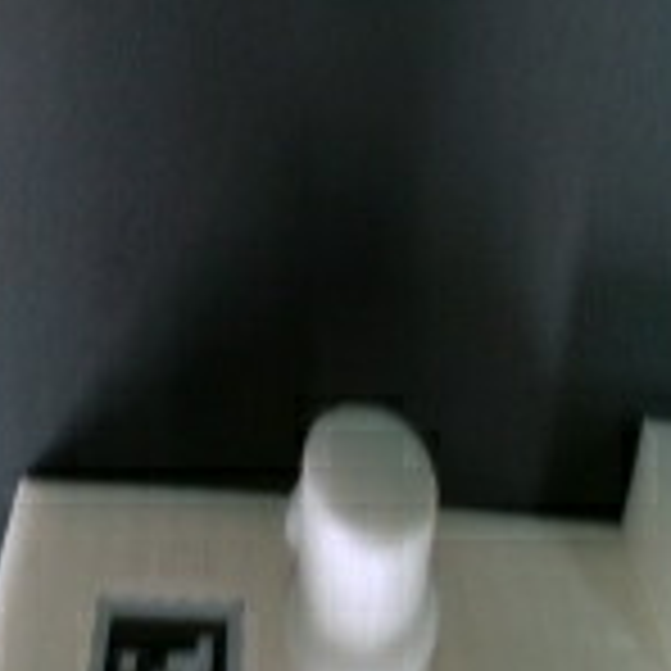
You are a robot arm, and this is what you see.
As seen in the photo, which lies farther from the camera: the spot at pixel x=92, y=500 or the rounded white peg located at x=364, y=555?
spot at pixel x=92, y=500
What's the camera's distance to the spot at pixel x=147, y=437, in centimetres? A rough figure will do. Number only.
14
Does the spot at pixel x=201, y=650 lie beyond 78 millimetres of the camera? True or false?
true
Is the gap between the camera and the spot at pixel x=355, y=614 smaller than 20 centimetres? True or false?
true
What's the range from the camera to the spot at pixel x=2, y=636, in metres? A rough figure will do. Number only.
0.11
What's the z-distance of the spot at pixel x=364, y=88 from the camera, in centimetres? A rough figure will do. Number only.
12
